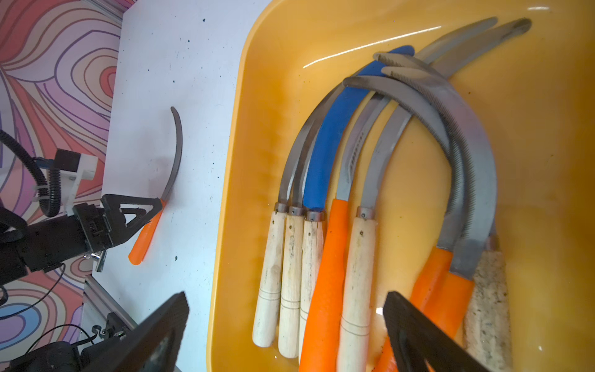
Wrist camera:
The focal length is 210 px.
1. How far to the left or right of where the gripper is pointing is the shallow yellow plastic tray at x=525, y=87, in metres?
About 0.163 metres to the right.
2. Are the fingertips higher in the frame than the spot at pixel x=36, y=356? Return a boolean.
True.
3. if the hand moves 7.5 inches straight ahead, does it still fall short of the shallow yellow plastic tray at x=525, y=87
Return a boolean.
False
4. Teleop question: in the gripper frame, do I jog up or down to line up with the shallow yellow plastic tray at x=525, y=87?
Move up.
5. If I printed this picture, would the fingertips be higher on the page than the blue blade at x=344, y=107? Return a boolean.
False.
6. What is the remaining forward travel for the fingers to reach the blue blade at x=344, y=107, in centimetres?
About 15.3 centimetres, forward only.
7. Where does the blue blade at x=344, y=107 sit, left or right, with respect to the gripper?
Should be right.
